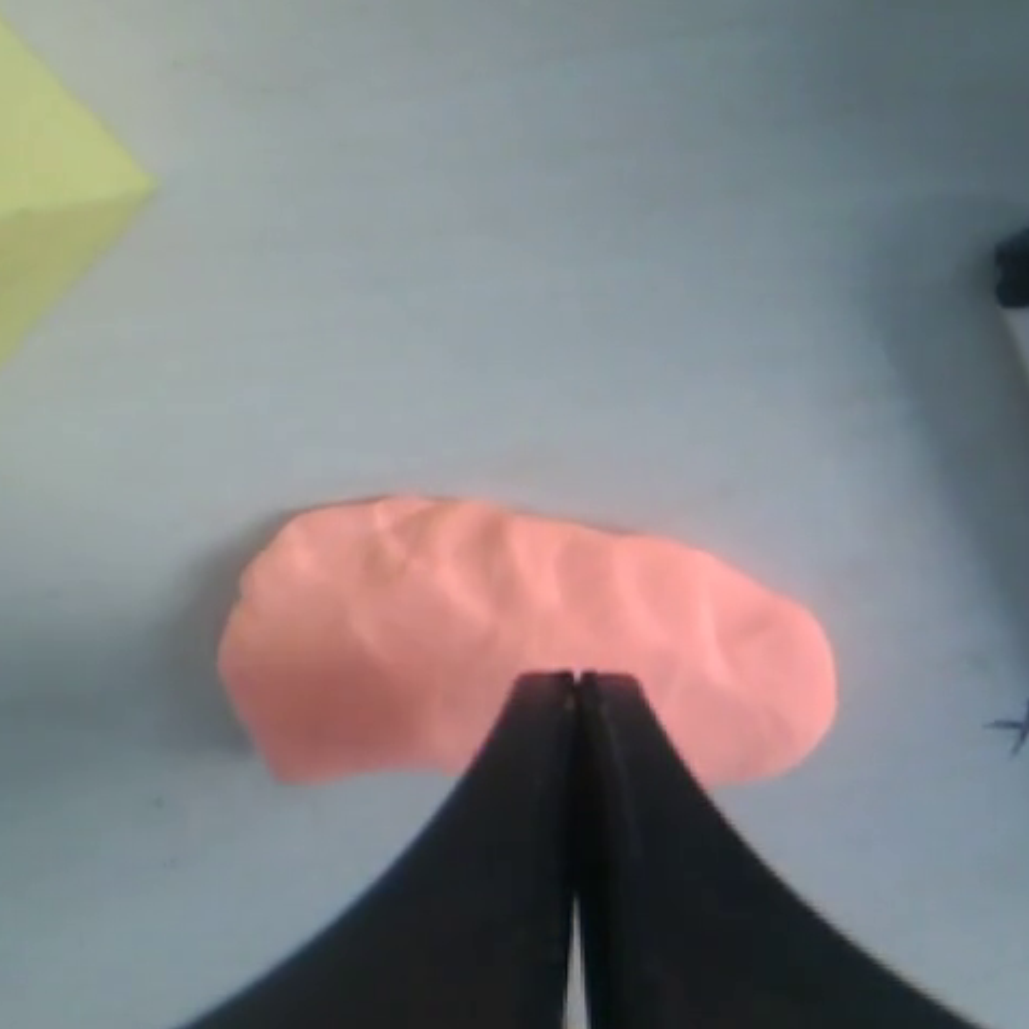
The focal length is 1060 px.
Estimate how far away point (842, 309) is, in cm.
13.4
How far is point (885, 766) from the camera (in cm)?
15.5
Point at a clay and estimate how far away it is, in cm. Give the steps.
Pixel: (391, 615)
Edge pixels: (223, 639), (825, 639)
Size in pixels = 825 - 223 = 602 px
Physical size ≈ 8.2 cm
Distance from the camera = focal length · physical size / size in pixels = 1060 · 8.2 / 602 = 14.4 cm
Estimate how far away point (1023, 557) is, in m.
0.143
